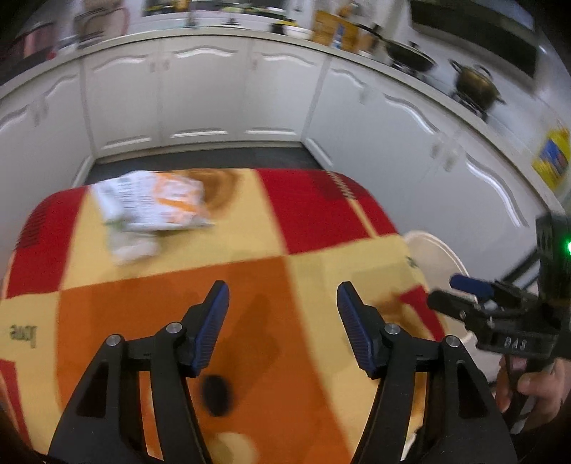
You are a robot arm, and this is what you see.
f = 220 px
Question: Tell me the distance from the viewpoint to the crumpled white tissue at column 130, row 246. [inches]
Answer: 6.6 inches, roughly.

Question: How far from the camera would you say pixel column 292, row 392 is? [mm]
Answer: Roughly 142 millimetres.

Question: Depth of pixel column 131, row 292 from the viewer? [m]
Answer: I'd say 0.162 metres.

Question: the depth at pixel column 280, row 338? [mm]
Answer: Estimated at 172 millimetres.

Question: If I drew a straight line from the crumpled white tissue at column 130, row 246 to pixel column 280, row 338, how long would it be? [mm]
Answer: Somewhere around 159 millimetres.

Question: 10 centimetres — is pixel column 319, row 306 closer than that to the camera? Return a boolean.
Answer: false

